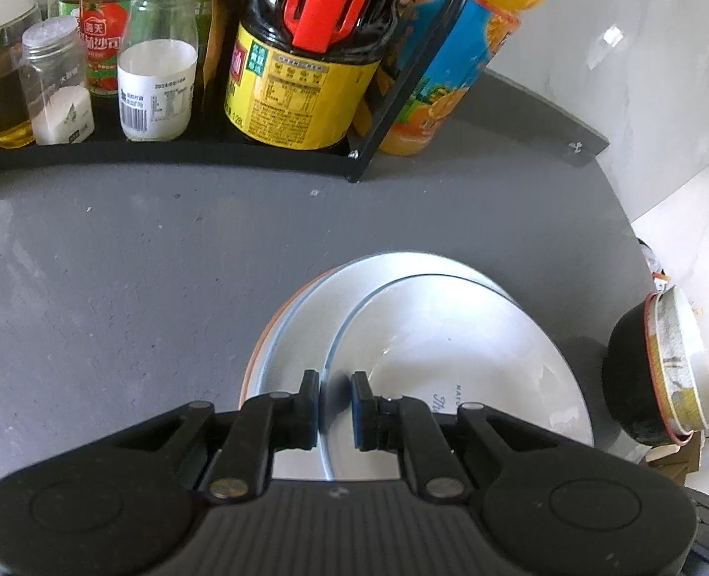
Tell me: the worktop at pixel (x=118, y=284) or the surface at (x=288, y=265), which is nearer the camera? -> the worktop at pixel (x=118, y=284)
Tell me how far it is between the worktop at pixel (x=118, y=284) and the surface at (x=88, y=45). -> 0.174m
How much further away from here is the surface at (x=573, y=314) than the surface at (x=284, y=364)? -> 0.193m
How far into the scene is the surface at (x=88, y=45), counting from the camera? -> 0.162m
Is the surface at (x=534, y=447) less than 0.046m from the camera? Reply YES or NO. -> NO
